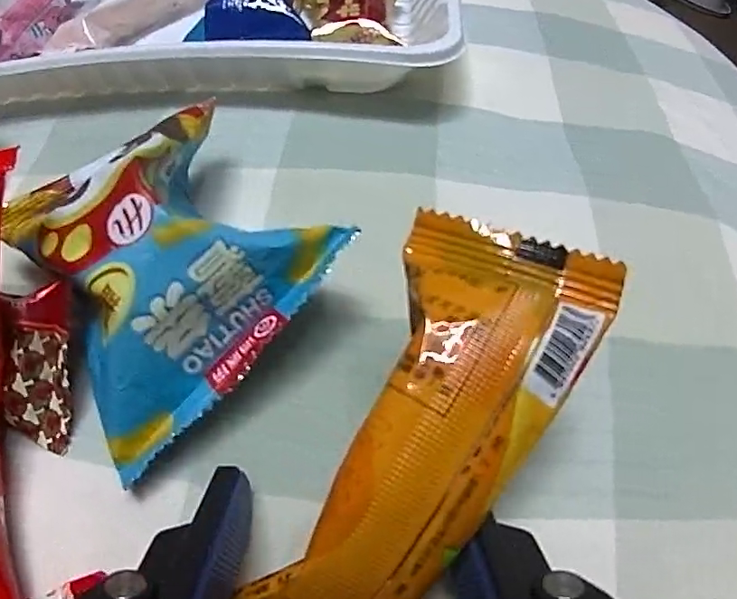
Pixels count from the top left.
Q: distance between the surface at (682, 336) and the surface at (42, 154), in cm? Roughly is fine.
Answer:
24 cm
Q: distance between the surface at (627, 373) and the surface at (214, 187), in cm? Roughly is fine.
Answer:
14 cm
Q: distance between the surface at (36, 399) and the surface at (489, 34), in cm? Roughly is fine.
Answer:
25 cm
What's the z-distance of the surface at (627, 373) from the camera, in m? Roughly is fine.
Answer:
0.14 m
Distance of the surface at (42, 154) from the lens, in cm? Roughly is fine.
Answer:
19 cm
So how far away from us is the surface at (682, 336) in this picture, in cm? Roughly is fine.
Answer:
15 cm
